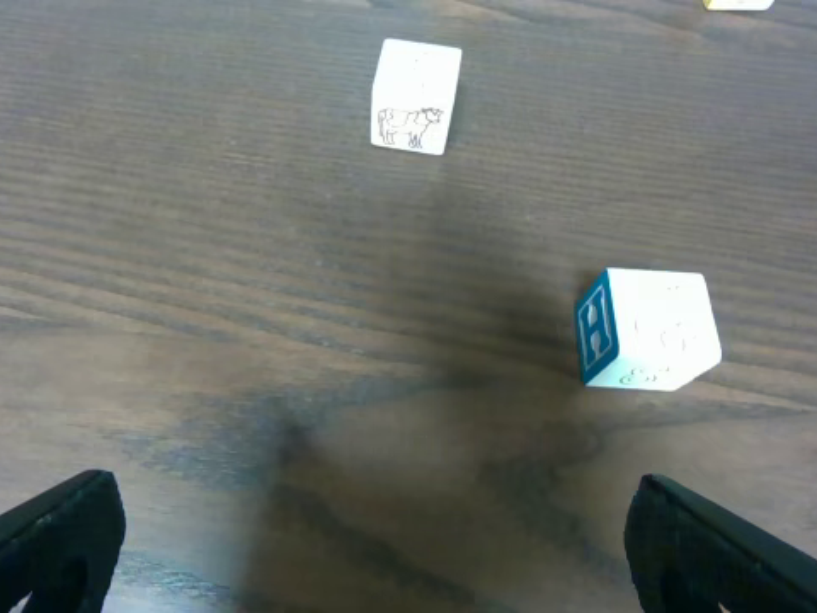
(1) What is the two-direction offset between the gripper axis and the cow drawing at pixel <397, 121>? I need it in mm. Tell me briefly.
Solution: Move 11 mm right and 43 mm up.
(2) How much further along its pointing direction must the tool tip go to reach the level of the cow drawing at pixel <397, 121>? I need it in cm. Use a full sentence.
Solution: The cow drawing at pixel <397, 121> lies ahead of the gripper tips, along the gripper axis, by 15.3 cm.
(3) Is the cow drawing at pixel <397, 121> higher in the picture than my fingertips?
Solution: Yes.
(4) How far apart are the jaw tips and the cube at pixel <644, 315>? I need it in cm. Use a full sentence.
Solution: The gap between the jaw tips and the cube at pixel <644, 315> is about 11.3 cm.
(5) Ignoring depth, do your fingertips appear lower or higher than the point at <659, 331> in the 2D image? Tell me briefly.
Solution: In the 2D image, the fingertips appear lower than the point at <659, 331>.
